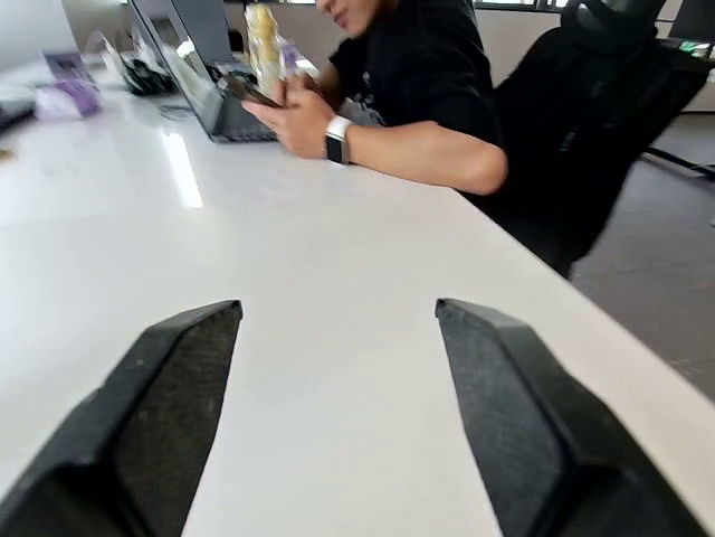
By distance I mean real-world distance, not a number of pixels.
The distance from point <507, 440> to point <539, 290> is 10.6 inches.
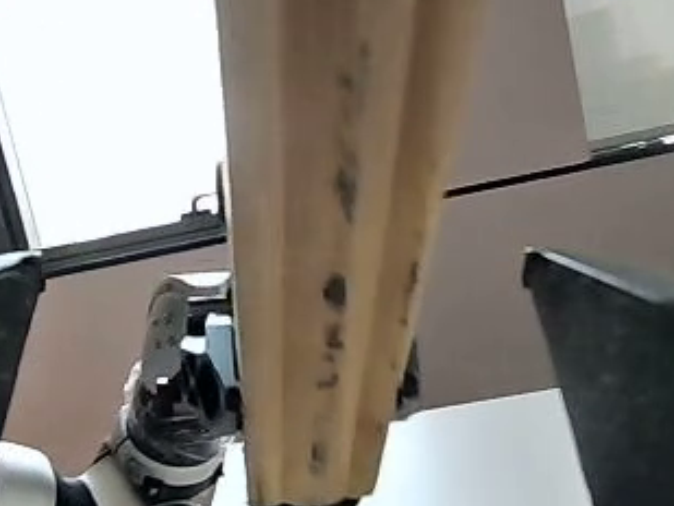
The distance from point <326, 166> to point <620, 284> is 1.5 inches.
